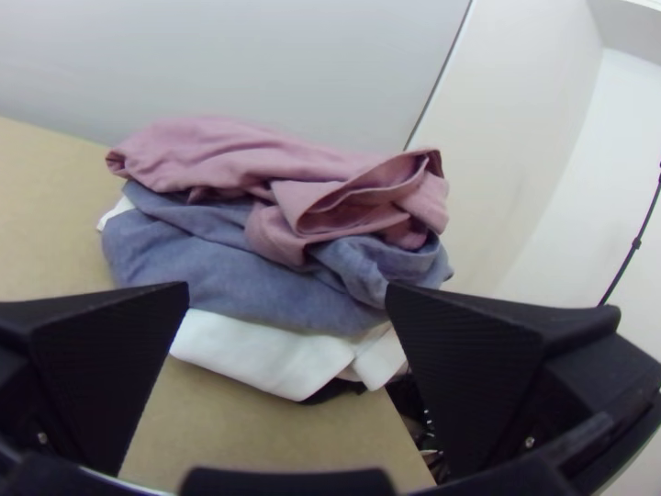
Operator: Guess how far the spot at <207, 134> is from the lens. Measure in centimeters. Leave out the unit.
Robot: 24.8
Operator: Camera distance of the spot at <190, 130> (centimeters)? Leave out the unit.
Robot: 25.5
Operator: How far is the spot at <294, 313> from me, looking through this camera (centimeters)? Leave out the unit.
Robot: 18.5
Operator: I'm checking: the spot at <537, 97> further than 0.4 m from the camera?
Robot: Yes
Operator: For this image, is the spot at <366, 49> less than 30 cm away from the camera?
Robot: No
